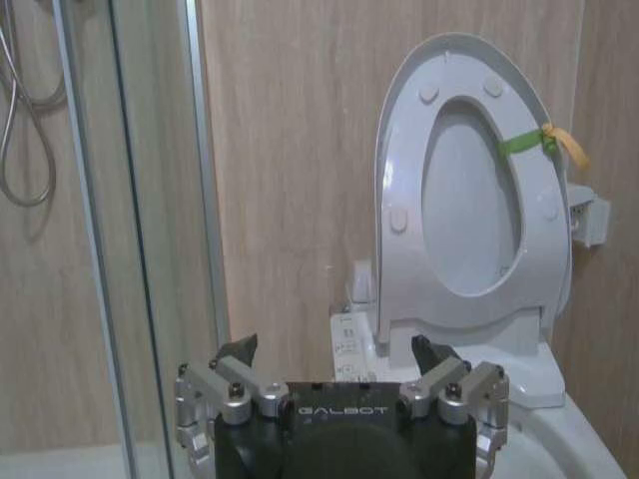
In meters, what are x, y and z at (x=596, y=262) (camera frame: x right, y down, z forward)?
(0.791, 0.047, 0.909)

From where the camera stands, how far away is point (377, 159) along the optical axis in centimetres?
66.6

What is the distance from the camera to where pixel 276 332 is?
0.976 m

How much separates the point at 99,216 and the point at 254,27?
0.632 m

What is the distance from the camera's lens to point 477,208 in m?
0.693

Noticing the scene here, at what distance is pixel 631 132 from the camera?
2.657 feet

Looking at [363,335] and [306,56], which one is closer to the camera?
[363,335]

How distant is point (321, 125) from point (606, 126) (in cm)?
78.5

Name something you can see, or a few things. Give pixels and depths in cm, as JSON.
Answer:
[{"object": "raised lid", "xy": [468, 200], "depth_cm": 69.5}]

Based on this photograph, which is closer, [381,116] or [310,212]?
[381,116]

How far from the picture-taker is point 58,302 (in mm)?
947

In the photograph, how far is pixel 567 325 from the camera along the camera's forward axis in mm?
1009

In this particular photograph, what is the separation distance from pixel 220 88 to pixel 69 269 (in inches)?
23.37

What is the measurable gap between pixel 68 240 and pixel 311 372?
0.765m

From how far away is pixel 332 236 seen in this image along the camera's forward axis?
0.967m

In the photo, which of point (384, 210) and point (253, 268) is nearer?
point (384, 210)

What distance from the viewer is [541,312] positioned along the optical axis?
0.650 meters

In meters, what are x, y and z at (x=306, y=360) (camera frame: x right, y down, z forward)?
(-0.046, 0.278, 1.001)
